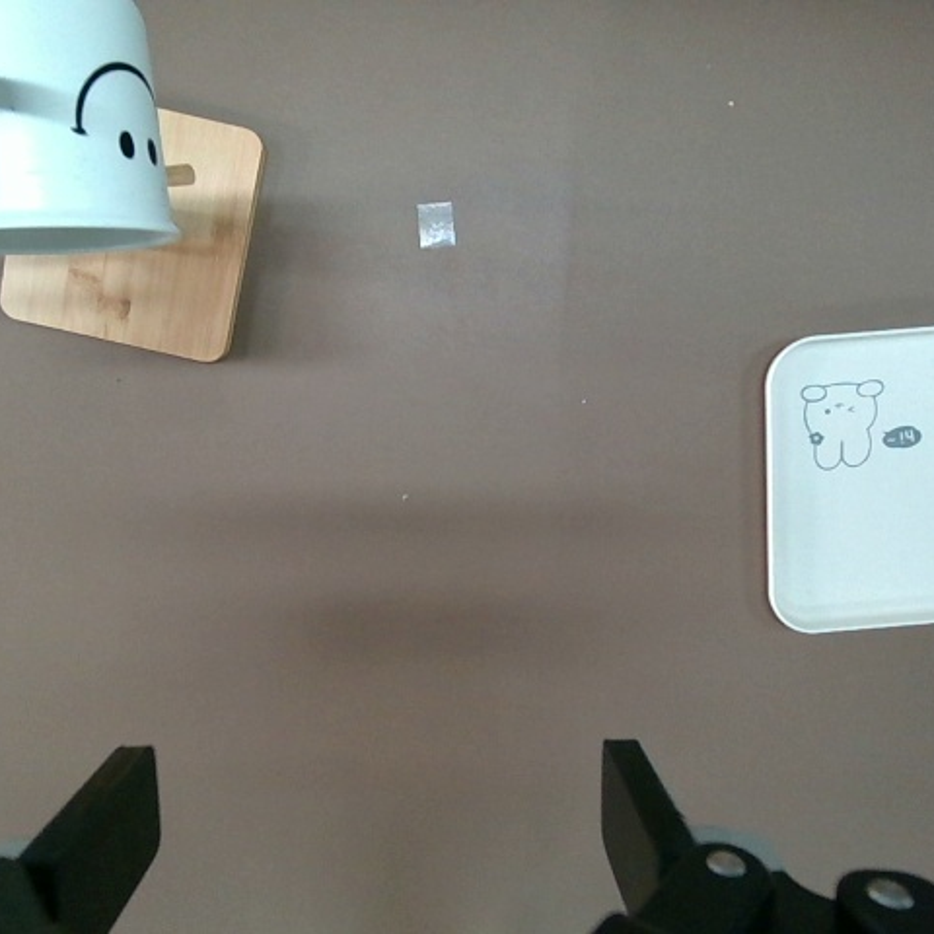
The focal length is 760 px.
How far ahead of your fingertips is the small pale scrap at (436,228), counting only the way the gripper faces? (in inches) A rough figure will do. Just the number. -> 15
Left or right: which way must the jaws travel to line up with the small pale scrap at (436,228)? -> right
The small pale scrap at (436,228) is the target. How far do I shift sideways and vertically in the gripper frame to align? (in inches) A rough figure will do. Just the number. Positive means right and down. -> [1, -8]
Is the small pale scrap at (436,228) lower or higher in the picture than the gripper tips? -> higher
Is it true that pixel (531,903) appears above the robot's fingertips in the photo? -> no
